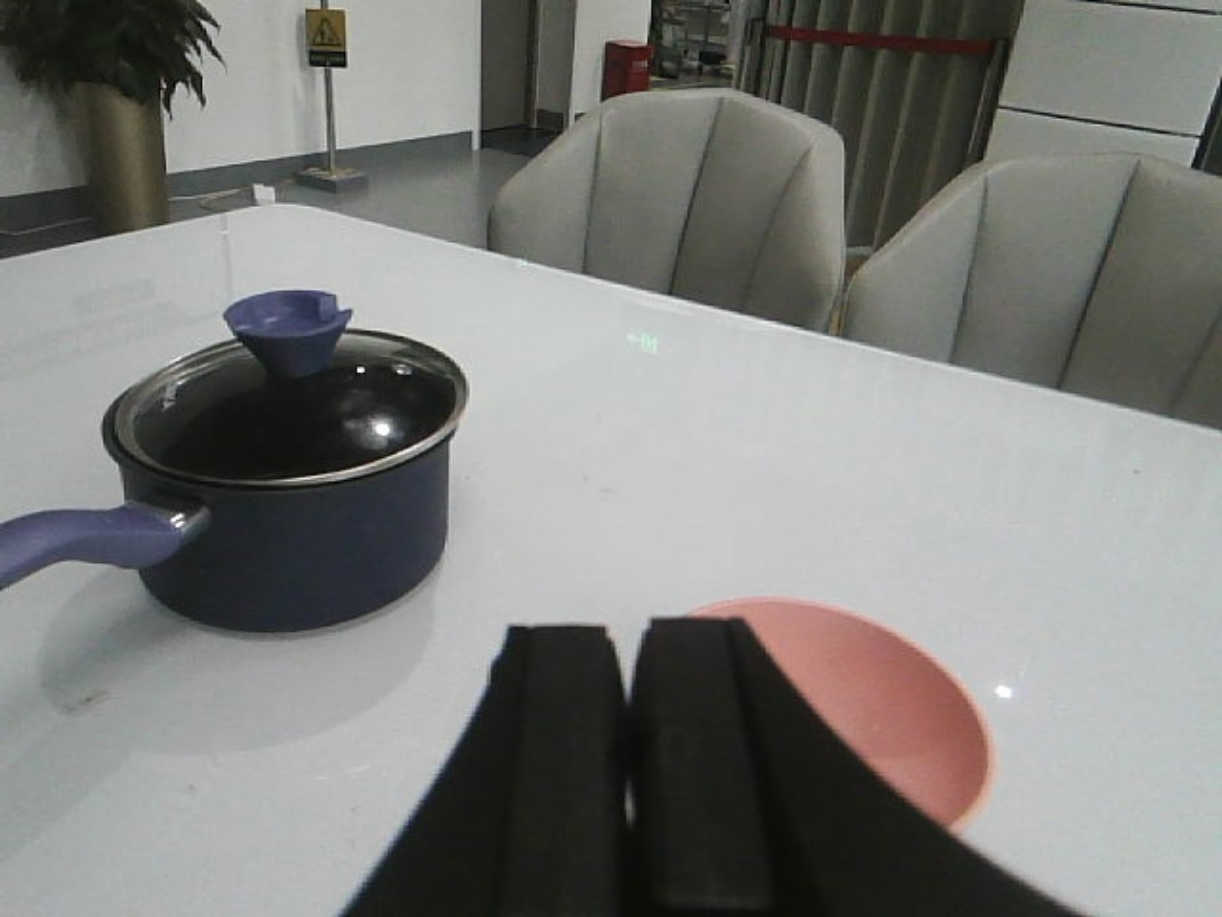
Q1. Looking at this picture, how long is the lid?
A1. 16.4 cm

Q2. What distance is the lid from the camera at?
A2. 47.4 cm

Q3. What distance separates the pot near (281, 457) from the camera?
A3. 43.9 cm

